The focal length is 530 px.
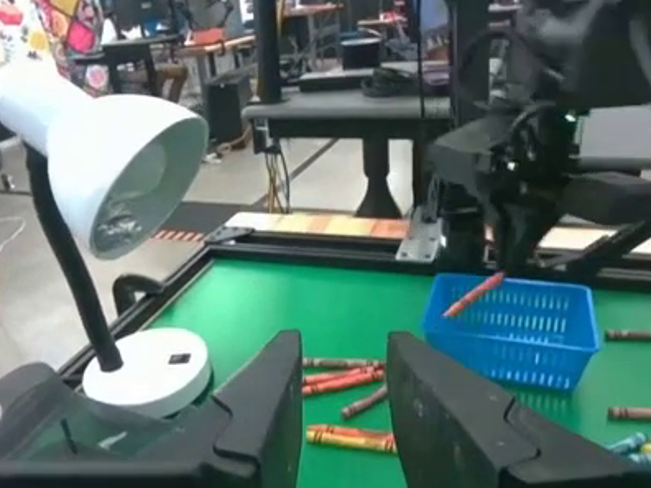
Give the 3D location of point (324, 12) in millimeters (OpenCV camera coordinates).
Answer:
(-16, -2328, 5426)

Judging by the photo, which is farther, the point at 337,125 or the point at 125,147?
the point at 337,125

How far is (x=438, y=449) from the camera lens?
78 mm

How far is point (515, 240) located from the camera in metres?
0.45

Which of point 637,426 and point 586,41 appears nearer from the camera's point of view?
point 586,41

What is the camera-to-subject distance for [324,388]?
20.10 inches

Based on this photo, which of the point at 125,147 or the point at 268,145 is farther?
the point at 268,145

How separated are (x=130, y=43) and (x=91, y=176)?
4.01 metres

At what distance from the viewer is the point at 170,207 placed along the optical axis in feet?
1.48

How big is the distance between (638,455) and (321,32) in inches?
220.35

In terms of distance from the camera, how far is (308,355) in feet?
1.86

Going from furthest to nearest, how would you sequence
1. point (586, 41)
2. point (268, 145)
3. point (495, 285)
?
point (268, 145) > point (495, 285) > point (586, 41)

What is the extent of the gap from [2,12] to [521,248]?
5.88m

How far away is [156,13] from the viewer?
406.0cm

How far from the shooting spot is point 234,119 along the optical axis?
4.39 meters

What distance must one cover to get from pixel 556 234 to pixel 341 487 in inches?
20.52

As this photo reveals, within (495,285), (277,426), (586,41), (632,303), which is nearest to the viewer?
(277,426)

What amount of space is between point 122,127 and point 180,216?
9.953ft

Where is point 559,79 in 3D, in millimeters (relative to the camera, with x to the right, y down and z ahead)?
(159, -112, 374)

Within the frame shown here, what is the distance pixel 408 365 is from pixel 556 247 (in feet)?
2.29

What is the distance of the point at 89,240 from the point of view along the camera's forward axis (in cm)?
35.4

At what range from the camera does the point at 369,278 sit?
0.71 m

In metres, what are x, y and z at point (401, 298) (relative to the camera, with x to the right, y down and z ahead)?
(0.093, 0.067, 0.659)
